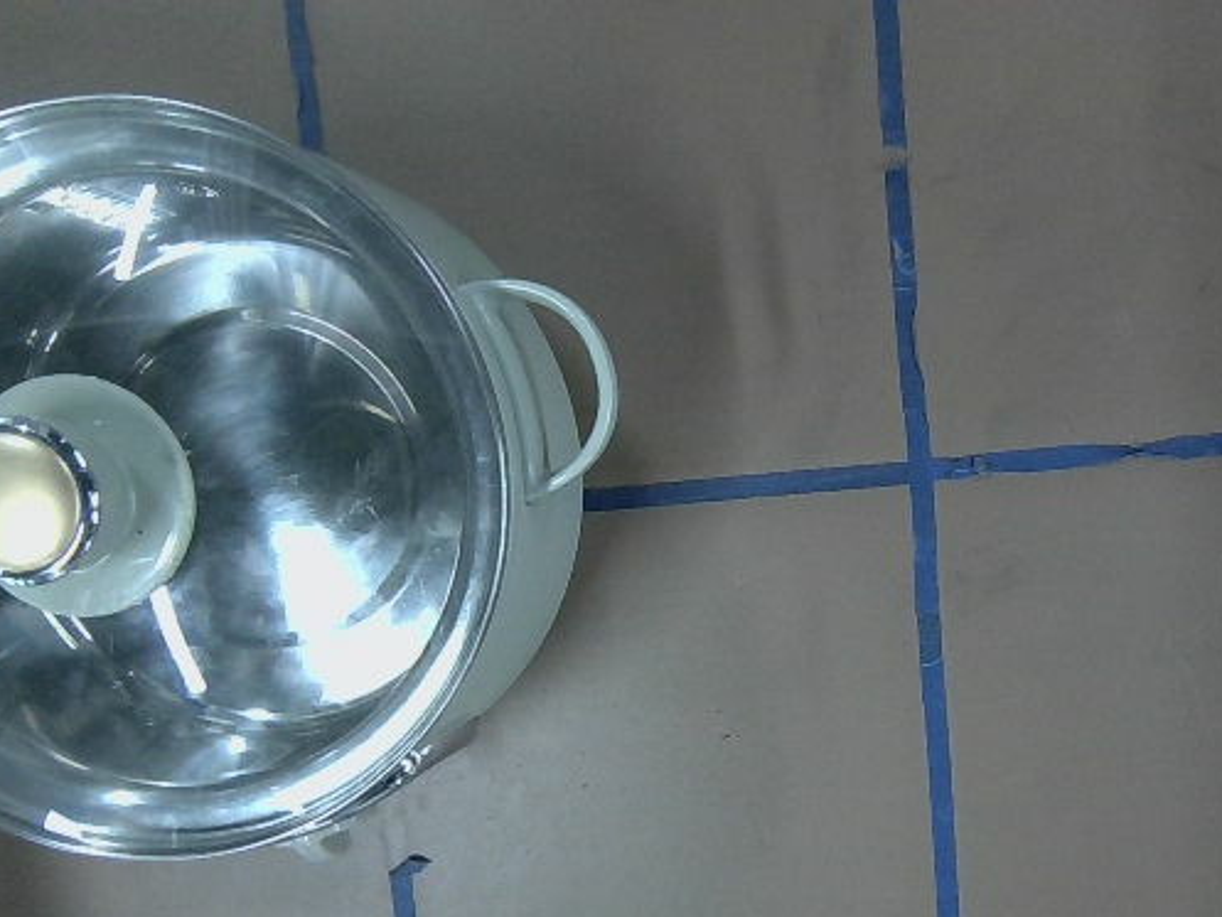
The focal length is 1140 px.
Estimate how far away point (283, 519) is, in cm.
45.5
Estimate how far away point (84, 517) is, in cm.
30.1
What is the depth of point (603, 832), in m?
0.51
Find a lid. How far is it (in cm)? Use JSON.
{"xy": [180, 259], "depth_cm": 43.1}
